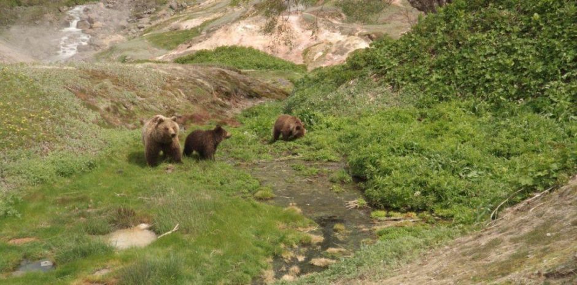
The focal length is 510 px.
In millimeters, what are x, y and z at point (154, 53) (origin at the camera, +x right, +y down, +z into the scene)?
(-11450, -7624, 43156)

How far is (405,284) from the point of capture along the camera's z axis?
5.76 m

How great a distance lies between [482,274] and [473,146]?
832 cm

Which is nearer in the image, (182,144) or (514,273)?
(514,273)

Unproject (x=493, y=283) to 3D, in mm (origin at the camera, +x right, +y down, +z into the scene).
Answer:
(1868, 1286, 4613)

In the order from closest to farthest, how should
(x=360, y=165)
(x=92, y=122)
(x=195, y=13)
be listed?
(x=360, y=165), (x=92, y=122), (x=195, y=13)

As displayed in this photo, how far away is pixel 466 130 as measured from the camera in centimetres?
1356

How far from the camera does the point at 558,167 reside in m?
6.97

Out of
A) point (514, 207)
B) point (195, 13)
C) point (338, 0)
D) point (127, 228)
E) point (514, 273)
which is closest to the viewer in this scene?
point (514, 273)

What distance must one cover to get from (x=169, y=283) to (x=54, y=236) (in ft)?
9.63

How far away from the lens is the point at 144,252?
8.31 m

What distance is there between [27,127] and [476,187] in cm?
1100

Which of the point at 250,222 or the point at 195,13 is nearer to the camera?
the point at 250,222

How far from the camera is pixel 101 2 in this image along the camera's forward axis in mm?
71188

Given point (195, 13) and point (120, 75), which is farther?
point (195, 13)

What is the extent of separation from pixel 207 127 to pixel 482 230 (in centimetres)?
1288

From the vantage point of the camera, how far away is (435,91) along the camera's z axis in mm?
16859

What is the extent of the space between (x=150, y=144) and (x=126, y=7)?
63.7m

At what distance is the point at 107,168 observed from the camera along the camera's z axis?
12.7 metres

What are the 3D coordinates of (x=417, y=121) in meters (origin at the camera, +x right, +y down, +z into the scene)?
(4.02, -0.66, 15.73)

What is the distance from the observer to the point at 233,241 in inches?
352

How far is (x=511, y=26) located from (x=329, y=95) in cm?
677

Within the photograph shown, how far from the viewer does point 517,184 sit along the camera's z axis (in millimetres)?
7371
